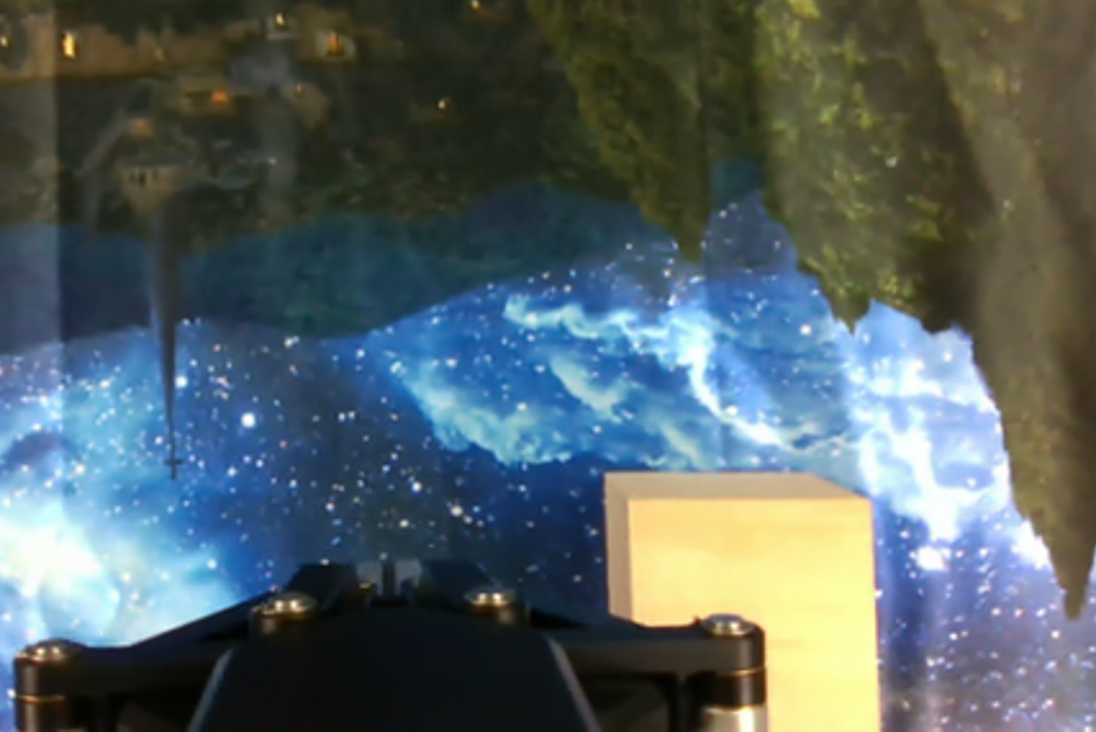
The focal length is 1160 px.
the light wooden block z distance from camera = 0.281 m
